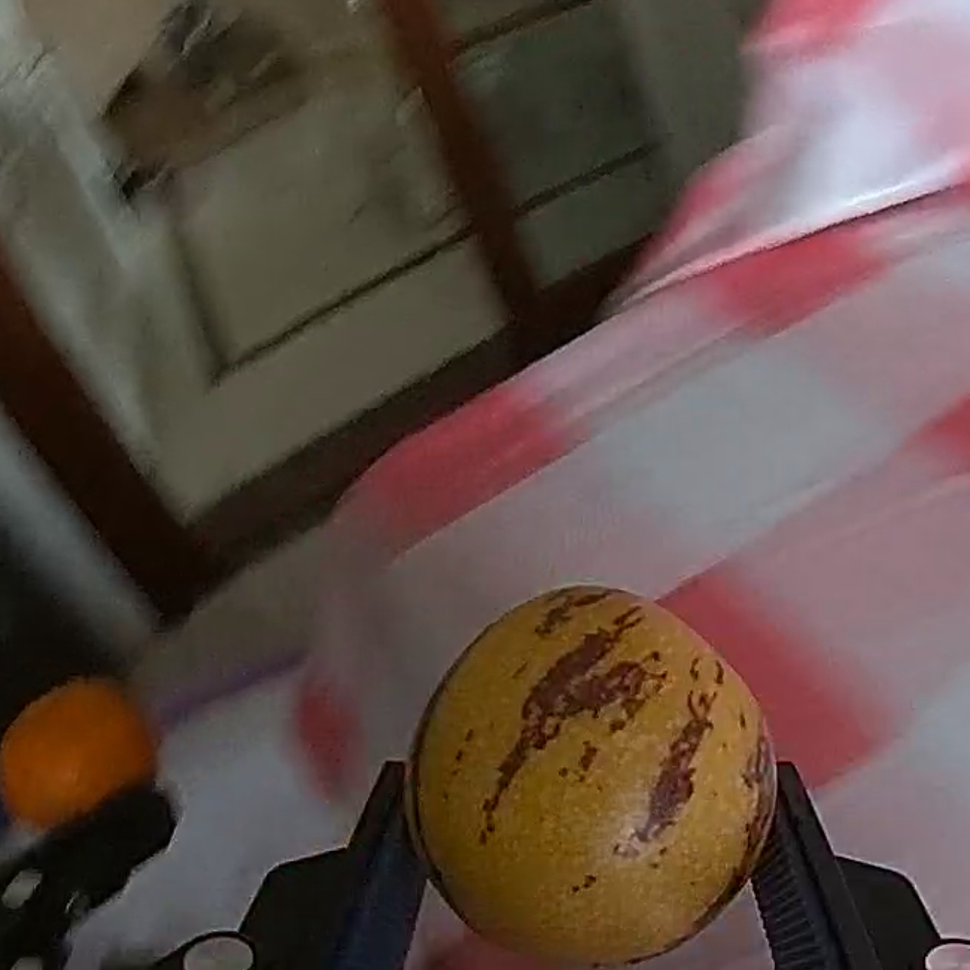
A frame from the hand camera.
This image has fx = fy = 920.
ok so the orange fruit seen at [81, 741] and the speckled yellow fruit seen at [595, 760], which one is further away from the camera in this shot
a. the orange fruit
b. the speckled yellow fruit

a

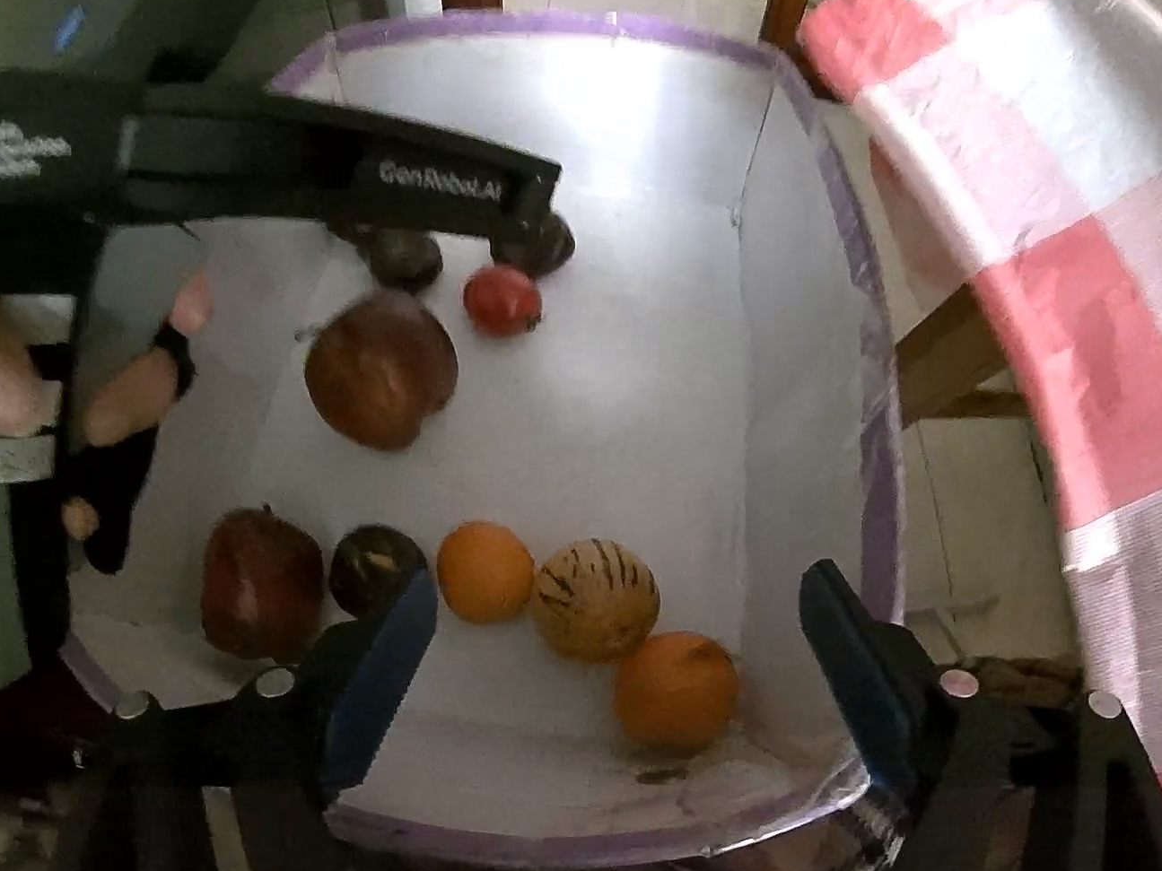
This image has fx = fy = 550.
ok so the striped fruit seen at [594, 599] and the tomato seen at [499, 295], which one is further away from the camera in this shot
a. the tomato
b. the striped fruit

a

